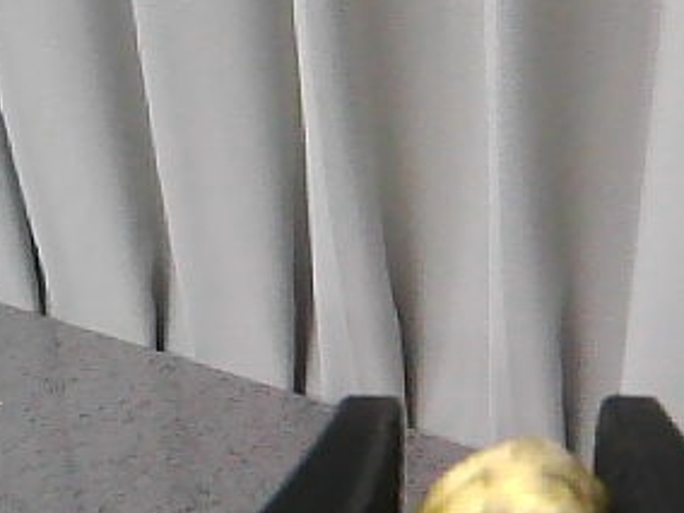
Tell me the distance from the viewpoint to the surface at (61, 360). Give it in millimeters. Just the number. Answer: 952
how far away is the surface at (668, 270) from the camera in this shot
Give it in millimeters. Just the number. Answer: 638
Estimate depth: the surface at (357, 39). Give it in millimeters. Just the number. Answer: 707
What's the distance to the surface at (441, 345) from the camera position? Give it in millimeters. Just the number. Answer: 779
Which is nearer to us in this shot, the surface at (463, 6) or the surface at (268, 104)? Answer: surface at (463, 6)
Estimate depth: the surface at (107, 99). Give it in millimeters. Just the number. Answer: 871
